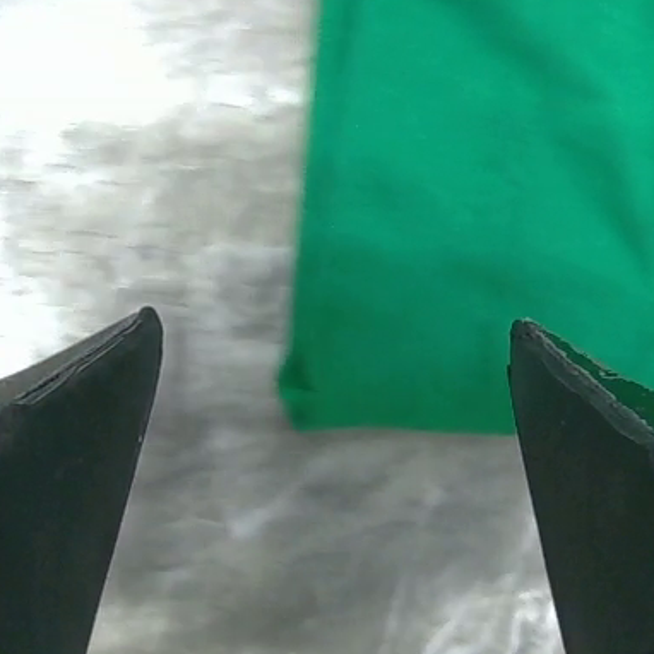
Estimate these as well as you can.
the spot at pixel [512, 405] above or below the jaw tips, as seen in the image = below
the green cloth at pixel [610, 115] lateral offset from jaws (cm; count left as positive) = -7.8
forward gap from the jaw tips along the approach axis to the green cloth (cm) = 7.3
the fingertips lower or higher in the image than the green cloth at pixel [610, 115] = lower
